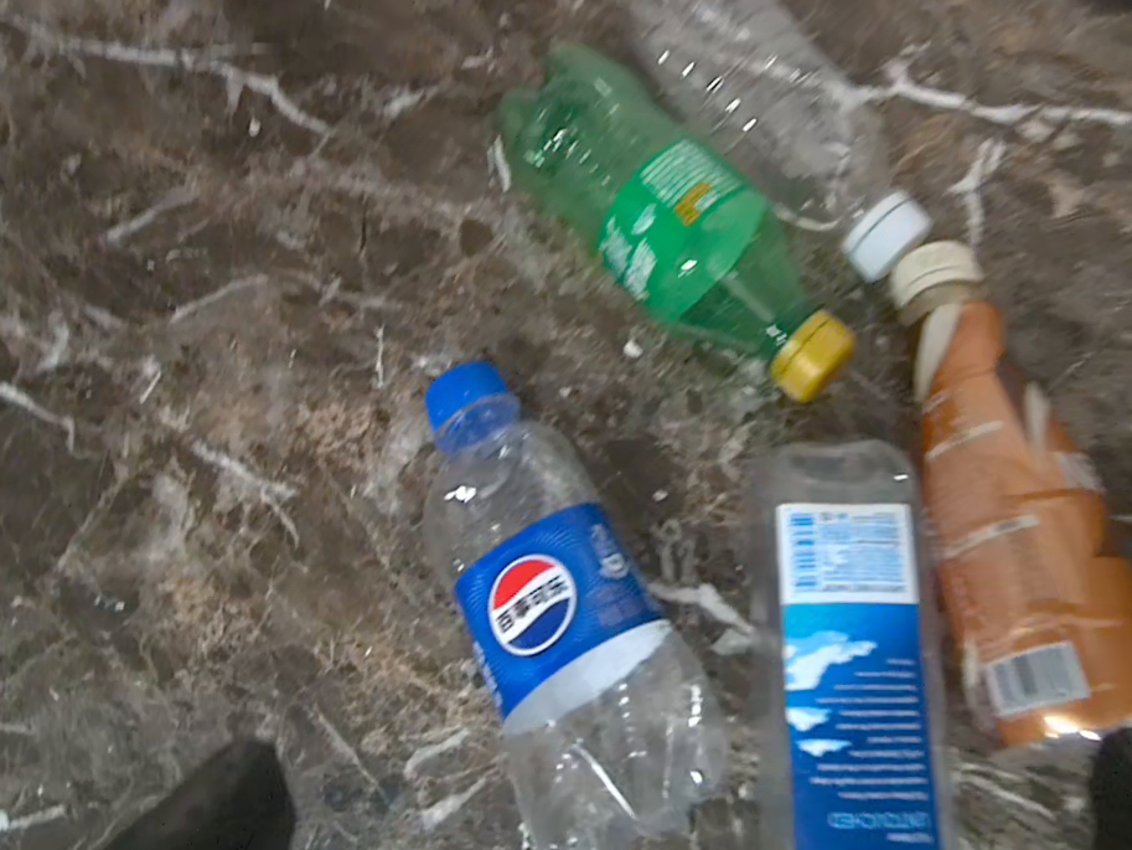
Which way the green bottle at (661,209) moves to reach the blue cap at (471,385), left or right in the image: left.
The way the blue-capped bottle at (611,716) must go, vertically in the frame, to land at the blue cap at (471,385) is up.
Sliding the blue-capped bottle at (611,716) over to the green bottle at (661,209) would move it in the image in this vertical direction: up.
